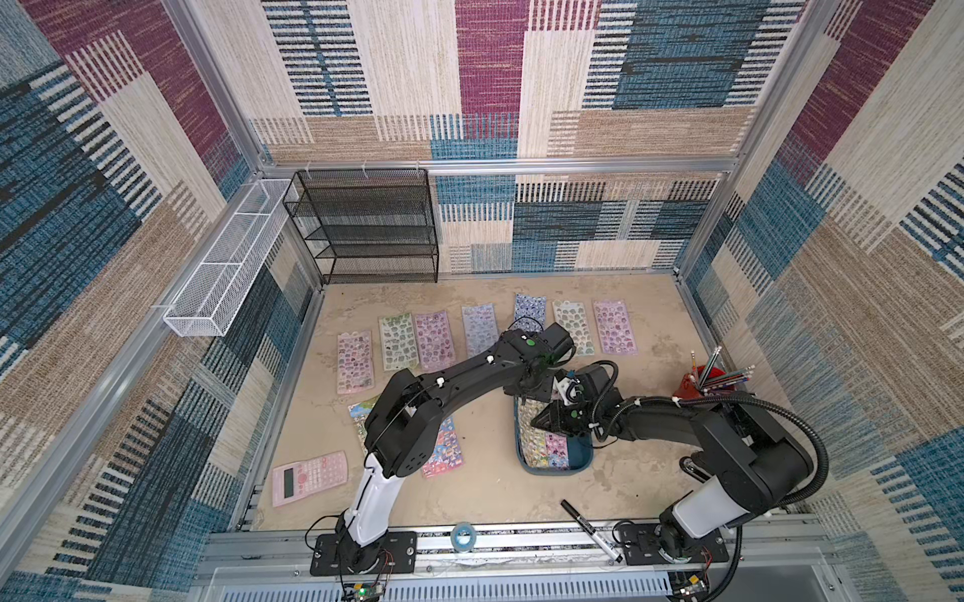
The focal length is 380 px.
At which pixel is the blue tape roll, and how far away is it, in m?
(463, 536), 0.779 m
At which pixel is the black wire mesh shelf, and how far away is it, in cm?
(358, 224), 112.0 cm
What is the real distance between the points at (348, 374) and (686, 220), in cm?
105.5
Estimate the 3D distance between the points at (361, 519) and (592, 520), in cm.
46.7
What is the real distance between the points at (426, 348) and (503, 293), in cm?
30.4
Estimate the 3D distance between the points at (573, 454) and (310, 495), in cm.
57.9
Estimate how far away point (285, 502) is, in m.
0.802
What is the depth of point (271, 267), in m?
1.012
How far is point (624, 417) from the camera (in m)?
0.671
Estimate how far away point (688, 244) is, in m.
1.190
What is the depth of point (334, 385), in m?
0.984
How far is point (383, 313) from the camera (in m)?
1.152
